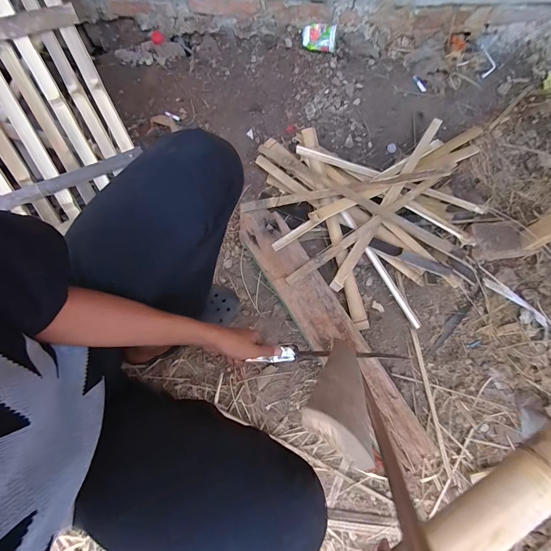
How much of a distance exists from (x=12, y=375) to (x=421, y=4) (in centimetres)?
117.8

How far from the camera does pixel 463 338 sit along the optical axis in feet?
2.42

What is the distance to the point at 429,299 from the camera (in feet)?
2.50

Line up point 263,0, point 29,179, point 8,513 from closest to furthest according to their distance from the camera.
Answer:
point 8,513
point 29,179
point 263,0

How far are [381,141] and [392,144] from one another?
0.03 meters

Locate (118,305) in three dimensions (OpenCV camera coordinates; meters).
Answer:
(-0.214, 0.041, 0.408)

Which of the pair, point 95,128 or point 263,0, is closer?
point 95,128

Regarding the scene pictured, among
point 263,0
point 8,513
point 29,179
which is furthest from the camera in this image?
point 263,0

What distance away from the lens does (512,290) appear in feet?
2.51

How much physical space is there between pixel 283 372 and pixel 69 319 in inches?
18.67

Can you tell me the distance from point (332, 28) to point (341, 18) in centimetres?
6.7

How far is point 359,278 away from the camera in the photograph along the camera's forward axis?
0.77m

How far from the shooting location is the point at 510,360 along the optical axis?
72.5 cm

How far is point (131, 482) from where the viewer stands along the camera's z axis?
35.0 centimetres

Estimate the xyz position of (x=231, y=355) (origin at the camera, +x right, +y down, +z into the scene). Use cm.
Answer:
(-7.6, 13.6, 50.8)

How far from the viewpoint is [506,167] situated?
2.720ft

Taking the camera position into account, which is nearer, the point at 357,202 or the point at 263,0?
the point at 357,202

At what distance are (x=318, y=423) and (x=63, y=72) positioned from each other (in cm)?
84.4

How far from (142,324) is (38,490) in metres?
0.21

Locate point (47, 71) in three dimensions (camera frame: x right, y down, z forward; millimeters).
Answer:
(-485, -434, 636)

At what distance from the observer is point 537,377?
718mm

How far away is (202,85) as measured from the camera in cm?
85.7

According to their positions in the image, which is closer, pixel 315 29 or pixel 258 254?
pixel 258 254
